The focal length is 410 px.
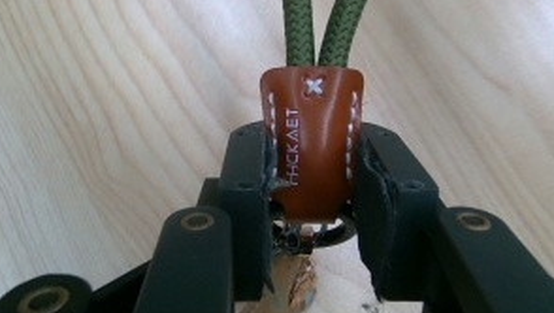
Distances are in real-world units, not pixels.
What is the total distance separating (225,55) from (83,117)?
0.062 metres

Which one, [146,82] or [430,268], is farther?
[146,82]

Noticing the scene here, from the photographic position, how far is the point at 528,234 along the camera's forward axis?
18.6 cm

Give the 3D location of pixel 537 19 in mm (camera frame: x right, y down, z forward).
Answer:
(126, -66, 193)

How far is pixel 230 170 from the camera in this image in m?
0.081

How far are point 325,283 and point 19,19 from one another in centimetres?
16.3

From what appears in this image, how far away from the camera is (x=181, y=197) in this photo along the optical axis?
16.5cm

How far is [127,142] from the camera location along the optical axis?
0.164 metres

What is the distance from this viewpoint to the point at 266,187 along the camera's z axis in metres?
0.083

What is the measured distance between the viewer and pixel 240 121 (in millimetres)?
170

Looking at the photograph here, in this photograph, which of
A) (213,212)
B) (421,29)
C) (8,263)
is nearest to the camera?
(213,212)

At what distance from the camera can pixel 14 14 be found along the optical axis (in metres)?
0.160

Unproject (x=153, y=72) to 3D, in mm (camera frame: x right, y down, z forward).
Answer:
(-51, -34, 167)

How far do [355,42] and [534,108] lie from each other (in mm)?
91

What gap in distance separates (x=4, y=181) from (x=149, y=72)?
0.226 ft

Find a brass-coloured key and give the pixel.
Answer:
(281, 306)

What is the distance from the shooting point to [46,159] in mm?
159

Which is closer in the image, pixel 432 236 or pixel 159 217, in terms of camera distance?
pixel 432 236
